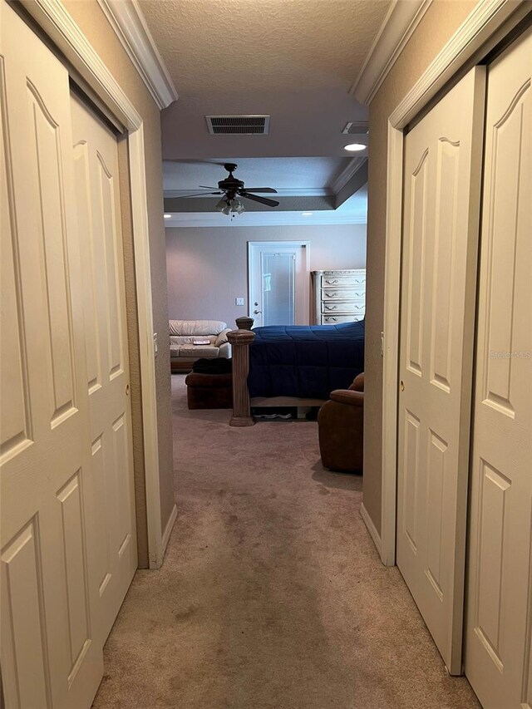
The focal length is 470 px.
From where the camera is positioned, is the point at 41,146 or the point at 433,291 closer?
the point at 41,146

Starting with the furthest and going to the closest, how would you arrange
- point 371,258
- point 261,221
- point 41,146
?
1. point 261,221
2. point 371,258
3. point 41,146

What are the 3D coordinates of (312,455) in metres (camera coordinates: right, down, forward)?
(0.38, 0.82, 3.83)

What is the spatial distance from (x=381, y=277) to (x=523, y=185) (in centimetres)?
109

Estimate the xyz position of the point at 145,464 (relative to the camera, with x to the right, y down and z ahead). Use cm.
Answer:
(-57, 52, 222)

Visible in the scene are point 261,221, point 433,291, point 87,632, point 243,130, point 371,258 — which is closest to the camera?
point 87,632

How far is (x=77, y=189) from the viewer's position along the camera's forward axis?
1.57m

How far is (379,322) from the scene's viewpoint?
2.36m

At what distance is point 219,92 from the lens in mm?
2525

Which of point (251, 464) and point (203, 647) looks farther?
point (251, 464)

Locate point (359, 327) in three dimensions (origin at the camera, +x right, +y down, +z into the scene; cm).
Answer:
(112, -33, 567)

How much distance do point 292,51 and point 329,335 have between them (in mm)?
3315

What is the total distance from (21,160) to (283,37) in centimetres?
145

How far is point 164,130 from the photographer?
3117mm

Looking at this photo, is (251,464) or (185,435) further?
(185,435)

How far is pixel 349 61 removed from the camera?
2.21m

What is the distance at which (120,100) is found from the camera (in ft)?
5.78

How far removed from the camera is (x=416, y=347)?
1.95 metres

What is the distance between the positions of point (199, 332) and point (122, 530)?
588cm

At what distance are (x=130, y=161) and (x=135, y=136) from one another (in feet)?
0.35

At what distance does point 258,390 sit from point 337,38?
10.6 ft

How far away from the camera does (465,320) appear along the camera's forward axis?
1483 mm

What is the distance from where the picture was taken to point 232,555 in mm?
2398
